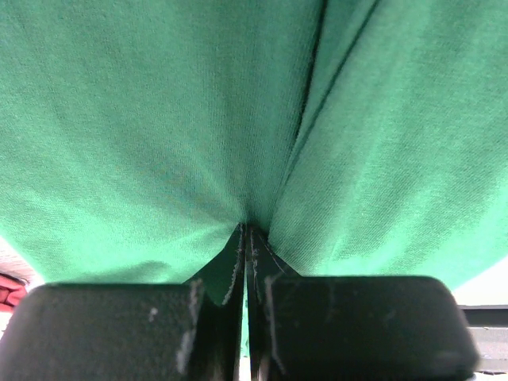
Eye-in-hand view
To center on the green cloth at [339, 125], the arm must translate right.
